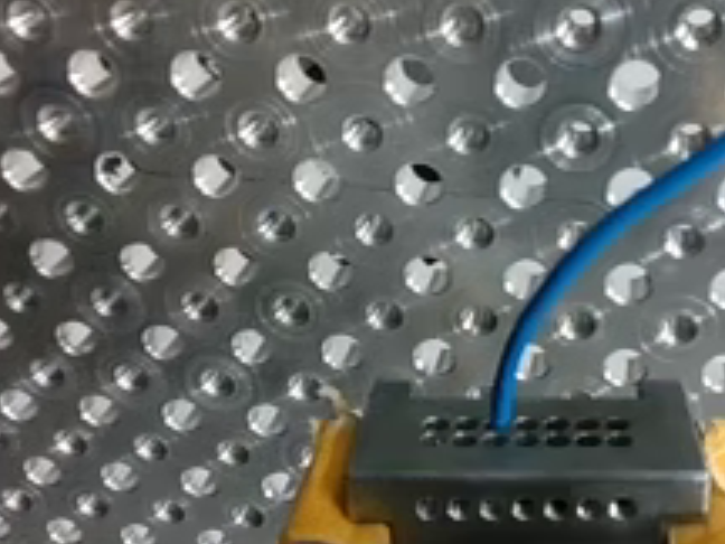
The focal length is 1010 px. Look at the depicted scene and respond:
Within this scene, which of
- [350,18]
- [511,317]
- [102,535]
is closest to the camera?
[350,18]

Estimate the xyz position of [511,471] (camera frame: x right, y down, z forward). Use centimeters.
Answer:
(1.7, 2.3, 11.2)

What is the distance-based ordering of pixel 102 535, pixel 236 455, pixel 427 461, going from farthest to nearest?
pixel 102 535
pixel 236 455
pixel 427 461

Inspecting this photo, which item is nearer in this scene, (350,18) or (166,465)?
(350,18)

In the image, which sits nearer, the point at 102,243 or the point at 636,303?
the point at 636,303

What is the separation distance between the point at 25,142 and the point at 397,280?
0.08 m

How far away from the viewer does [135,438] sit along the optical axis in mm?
245

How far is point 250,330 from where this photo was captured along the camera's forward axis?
0.724 feet

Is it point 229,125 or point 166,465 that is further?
point 166,465

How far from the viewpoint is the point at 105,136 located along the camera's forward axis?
0.21 metres

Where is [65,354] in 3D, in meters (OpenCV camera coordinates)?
(-0.065, 0.019, 0.237)

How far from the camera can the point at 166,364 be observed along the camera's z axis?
23.1cm

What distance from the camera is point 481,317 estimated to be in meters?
0.21

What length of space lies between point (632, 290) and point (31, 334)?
133 millimetres

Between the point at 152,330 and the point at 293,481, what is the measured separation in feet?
0.16

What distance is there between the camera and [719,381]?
19.8cm

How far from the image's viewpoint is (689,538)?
4.28 inches

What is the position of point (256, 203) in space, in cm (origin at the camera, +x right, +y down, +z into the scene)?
(-2.0, -1.3, 20.4)

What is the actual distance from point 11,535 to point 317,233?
0.13 m

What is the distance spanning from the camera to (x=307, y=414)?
0.23 m

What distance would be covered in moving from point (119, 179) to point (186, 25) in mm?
37

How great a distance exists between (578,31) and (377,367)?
0.08 meters

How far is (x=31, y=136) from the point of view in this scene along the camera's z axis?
0.21 meters
